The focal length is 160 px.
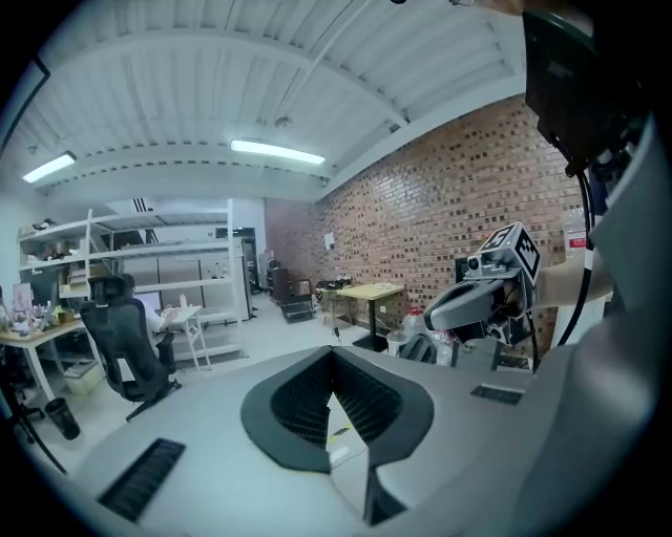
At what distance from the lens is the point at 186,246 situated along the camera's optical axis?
144.9 cm

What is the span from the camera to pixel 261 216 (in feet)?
24.259

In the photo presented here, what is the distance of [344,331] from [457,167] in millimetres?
2594

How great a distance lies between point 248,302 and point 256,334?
0.989 metres

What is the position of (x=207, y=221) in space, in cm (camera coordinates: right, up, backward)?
(-176.6, 56.5, -192.3)

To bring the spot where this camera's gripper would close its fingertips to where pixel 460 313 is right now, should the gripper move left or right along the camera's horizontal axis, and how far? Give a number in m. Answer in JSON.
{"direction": "right", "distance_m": 0.127}

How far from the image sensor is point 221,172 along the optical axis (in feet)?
6.967

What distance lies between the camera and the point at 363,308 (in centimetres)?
245.8

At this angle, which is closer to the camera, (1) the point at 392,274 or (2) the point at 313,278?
(1) the point at 392,274

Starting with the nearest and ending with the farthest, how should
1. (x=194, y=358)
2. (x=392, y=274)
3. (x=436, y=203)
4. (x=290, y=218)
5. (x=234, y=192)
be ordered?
(x=194, y=358), (x=436, y=203), (x=392, y=274), (x=234, y=192), (x=290, y=218)

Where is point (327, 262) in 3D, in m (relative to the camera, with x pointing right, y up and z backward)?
(-0.057, -0.037, -3.260)

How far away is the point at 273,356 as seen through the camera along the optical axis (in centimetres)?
178.4

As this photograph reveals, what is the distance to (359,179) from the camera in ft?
7.585

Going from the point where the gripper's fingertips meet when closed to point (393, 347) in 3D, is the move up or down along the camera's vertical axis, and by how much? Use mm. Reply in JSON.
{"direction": "down", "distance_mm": 832}

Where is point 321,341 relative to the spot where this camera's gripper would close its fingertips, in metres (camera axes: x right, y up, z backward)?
(-0.122, -1.104, -2.011)

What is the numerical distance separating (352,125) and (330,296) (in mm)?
2518

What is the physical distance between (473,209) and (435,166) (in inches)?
24.21

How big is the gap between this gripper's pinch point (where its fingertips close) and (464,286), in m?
0.195

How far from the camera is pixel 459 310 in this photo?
0.436ft

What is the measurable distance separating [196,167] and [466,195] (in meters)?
3.643

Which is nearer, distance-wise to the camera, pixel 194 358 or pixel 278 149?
pixel 194 358

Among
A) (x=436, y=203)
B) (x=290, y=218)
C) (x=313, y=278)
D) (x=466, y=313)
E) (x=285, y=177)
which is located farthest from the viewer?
(x=290, y=218)

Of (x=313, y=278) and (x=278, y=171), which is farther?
(x=313, y=278)

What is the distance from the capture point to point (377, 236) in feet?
7.047

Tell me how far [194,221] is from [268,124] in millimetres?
1668

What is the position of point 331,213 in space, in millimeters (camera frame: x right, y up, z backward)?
(28, 924, -2997)

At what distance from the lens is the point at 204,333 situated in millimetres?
2312
